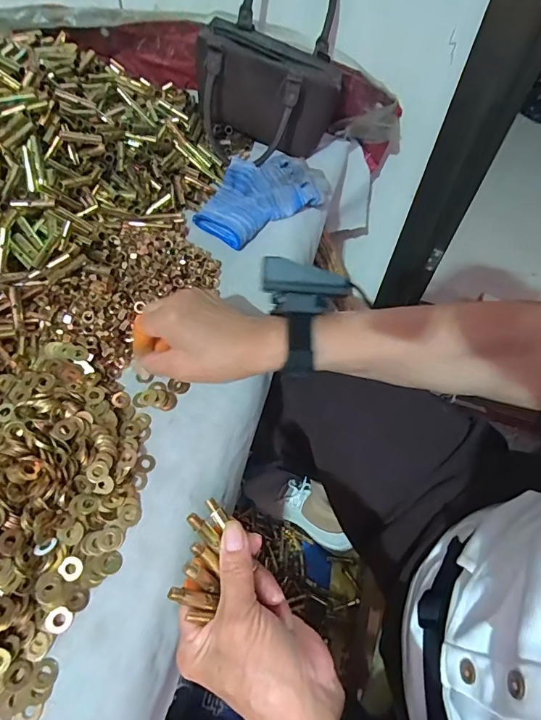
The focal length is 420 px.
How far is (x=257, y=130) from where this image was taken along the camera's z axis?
0.58 meters

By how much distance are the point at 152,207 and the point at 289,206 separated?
17.0cm

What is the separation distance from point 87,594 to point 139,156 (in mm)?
465

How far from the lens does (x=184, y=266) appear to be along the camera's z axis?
46.6 cm

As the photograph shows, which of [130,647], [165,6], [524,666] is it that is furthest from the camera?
[165,6]

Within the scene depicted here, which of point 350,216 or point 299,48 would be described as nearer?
point 299,48

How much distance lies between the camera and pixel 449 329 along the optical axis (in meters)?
0.33

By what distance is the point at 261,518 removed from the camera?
80.8 cm

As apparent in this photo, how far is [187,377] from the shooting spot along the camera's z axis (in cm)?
34.7

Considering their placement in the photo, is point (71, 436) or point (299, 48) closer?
point (71, 436)

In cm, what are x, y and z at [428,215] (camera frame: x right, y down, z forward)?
(41.3, -37.7, 109.8)

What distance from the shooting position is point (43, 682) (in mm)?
282

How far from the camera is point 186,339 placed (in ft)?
1.09

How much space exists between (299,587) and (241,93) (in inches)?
30.43

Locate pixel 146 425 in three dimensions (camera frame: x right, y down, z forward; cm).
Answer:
(-11.2, 6.0, 38.3)

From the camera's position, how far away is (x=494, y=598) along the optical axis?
0.28 meters

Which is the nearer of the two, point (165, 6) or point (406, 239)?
point (165, 6)

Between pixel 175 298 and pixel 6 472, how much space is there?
0.18m

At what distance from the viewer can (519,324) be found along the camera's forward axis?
31.4 cm

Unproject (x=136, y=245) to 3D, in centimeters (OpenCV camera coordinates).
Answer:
(-14.8, -12.7, 46.6)

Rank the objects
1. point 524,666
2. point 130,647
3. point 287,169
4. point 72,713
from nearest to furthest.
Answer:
point 524,666
point 72,713
point 130,647
point 287,169

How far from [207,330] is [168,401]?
0.10 m

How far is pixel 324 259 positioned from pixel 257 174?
0.695 ft
